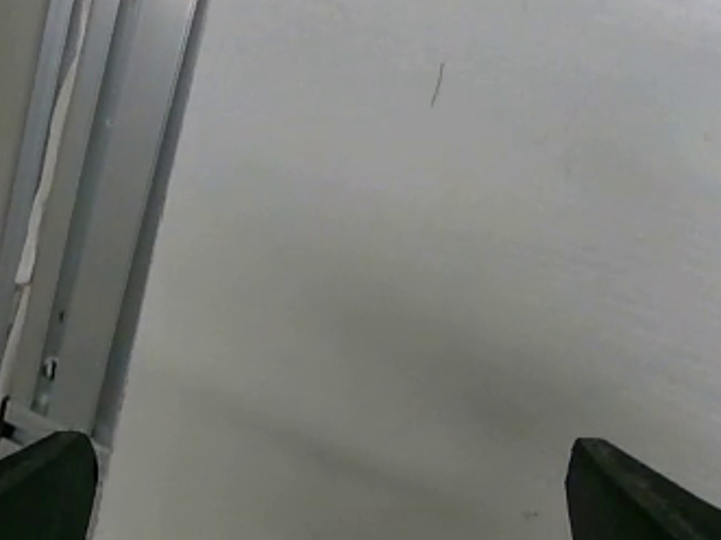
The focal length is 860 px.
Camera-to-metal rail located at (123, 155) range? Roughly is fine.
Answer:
318 millimetres
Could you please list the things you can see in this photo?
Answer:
There is a plain pale surface with a thin dark mark on it, grey metal rails with a whitish strip along the left, and two dark gripper tips at the bottom corners.
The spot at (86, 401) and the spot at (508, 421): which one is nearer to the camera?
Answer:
the spot at (508, 421)
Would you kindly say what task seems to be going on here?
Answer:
No clear task can be seen, as the gripper is open over a mostly bare surface and isn't holding anything in view.
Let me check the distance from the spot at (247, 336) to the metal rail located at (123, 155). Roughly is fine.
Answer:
82 millimetres
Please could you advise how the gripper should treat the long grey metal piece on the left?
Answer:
Avoid bumping it.
